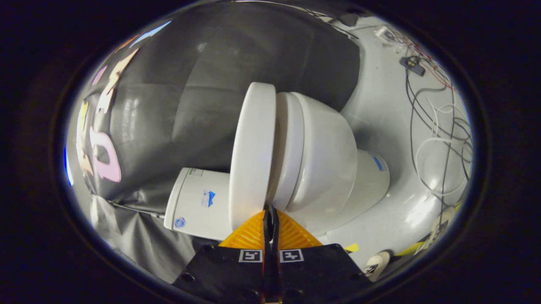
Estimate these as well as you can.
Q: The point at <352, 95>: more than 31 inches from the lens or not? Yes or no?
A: No
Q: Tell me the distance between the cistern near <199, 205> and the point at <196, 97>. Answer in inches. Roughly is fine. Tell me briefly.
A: As the crow flies, the cistern near <199, 205> to the point at <196, 97> is 17 inches.
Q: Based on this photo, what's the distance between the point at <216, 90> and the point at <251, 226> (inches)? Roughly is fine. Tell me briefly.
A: The real-world distance between the point at <216, 90> and the point at <251, 226> is approximately 15 inches.
